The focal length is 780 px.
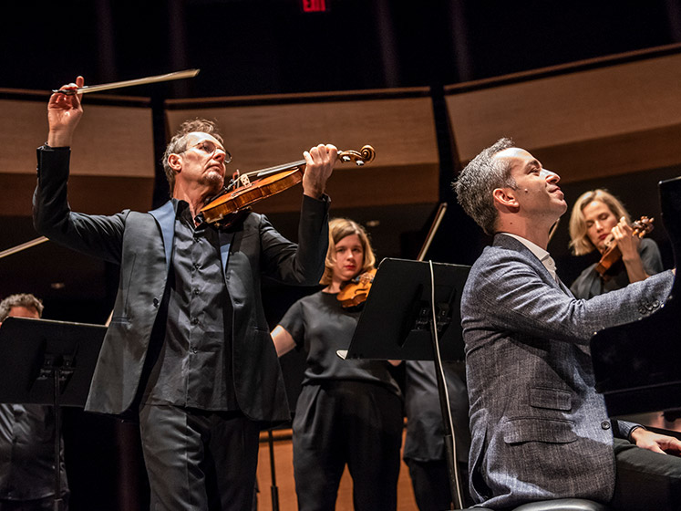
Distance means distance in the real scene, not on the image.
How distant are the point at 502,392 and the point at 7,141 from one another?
228 inches

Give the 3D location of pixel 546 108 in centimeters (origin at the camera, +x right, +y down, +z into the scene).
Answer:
(181, -130, 684)

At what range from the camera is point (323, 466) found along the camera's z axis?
131 inches

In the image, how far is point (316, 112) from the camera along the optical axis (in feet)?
23.6

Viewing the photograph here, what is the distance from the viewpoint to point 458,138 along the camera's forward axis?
7075mm

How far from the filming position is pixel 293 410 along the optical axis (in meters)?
4.25

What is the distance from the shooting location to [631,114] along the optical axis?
6644mm

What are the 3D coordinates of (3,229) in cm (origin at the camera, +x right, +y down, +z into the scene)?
(-295, -23, 691)

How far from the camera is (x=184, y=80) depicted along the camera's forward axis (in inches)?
320

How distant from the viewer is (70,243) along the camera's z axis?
2.27 m

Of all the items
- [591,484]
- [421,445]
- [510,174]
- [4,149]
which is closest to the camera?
[591,484]

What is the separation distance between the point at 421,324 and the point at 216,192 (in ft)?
2.90

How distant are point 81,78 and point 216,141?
474 millimetres

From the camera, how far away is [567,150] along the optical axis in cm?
672

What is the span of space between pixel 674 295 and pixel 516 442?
500 millimetres

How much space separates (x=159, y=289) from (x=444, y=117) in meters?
5.64

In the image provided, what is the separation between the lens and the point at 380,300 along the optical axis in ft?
9.00

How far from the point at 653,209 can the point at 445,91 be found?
2.46m

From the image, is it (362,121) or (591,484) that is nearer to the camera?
(591,484)

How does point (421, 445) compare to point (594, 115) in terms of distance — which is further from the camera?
point (594, 115)

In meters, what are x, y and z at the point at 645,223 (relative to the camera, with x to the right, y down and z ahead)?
(1.46, -0.15, 3.69)

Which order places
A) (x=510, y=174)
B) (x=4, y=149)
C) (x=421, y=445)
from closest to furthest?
(x=510, y=174)
(x=421, y=445)
(x=4, y=149)

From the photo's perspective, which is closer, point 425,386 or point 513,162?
point 513,162
